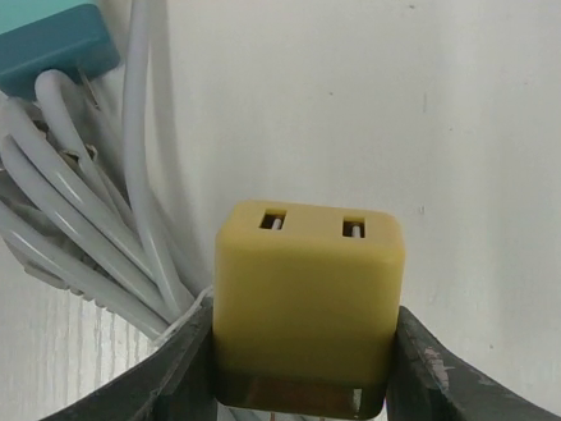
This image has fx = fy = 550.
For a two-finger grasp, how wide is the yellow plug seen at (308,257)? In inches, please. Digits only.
1.5
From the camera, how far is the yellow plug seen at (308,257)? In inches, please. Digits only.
4.4
